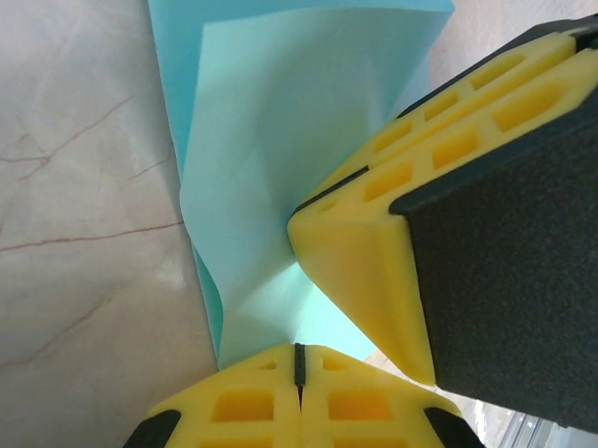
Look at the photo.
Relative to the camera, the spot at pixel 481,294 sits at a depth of 2in.
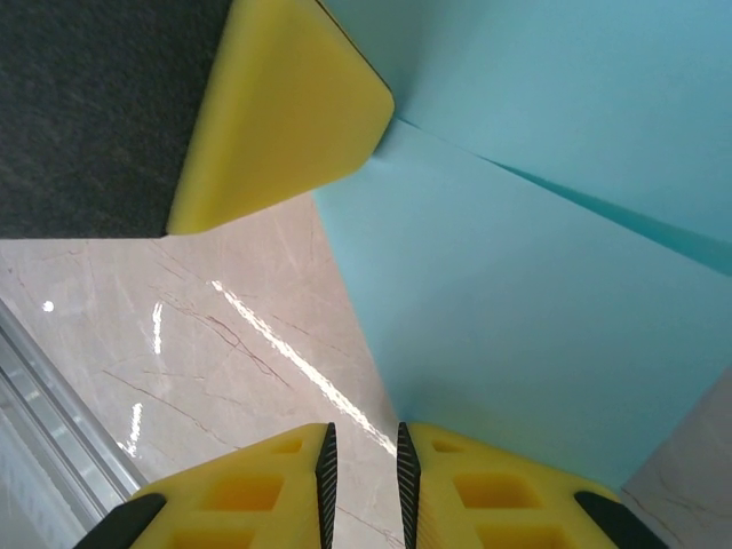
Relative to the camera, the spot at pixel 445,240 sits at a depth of 3in.
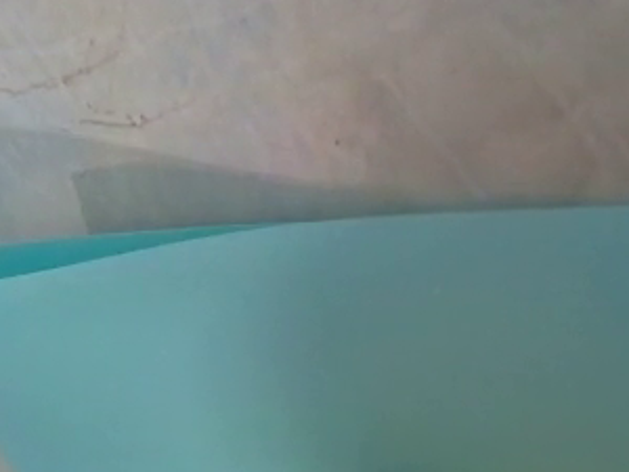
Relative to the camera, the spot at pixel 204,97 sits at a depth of 3in.
